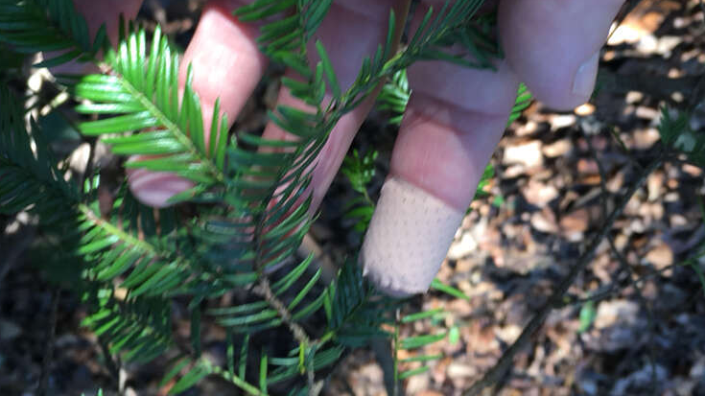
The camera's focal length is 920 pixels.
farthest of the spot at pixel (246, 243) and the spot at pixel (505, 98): the spot at pixel (505, 98)
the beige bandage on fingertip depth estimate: 20.7 centimeters
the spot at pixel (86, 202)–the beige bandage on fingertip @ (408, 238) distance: 7.0 centimeters
